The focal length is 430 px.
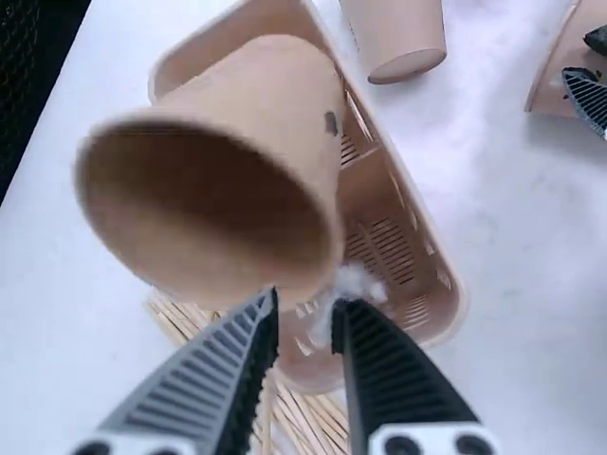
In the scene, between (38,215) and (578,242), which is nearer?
(578,242)

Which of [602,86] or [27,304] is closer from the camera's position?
[602,86]

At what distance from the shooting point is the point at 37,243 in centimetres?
39.1

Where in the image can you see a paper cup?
(218, 180)

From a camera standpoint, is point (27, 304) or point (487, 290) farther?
point (27, 304)

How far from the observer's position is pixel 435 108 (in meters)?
0.30

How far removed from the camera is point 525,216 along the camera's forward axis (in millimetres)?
280

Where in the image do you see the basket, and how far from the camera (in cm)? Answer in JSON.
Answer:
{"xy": [408, 237], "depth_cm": 29.5}

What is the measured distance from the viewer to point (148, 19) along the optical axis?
1.217 ft

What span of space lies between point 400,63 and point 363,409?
235 millimetres

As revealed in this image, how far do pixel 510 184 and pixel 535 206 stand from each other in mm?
21

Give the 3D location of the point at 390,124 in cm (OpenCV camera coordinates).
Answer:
(6.2, -7.4, 30.7)

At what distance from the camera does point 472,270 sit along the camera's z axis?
0.29 m

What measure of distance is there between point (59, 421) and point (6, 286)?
0.13m

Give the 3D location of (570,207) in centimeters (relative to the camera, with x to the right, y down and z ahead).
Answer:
(16.9, -1.4, 27.3)

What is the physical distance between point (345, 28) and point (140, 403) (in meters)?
0.30

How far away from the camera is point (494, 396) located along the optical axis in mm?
277

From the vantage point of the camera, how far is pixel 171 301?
0.34 meters

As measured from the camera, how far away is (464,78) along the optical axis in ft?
0.97
